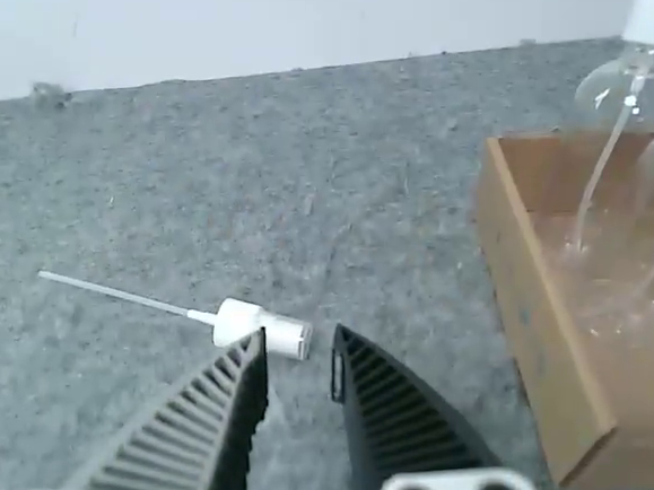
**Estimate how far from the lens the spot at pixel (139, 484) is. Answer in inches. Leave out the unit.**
3

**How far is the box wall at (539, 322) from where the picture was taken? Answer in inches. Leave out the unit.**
7

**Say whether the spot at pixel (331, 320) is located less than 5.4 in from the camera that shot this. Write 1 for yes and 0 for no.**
0

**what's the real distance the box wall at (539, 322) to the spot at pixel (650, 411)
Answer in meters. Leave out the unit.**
0.06

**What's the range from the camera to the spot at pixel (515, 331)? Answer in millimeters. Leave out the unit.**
202

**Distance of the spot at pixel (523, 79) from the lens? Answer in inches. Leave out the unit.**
13

